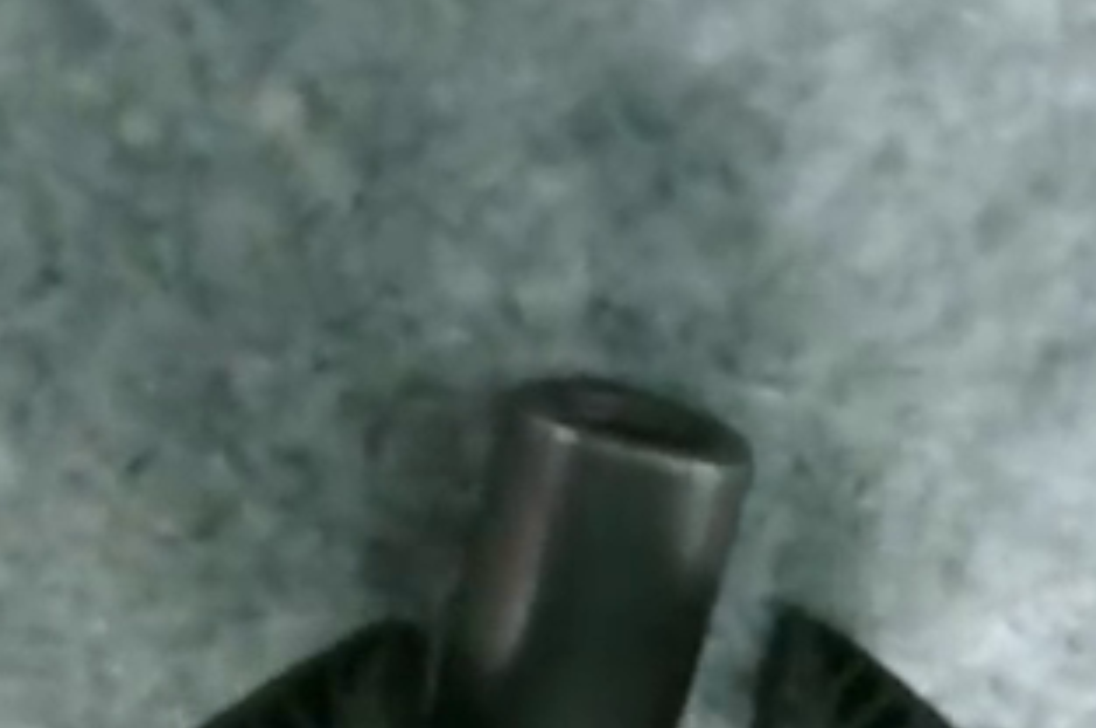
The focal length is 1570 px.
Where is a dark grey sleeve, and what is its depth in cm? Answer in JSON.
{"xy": [586, 589], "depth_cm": 10.3}
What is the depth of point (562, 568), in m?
0.10
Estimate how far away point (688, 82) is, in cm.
11.0
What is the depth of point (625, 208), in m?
0.11
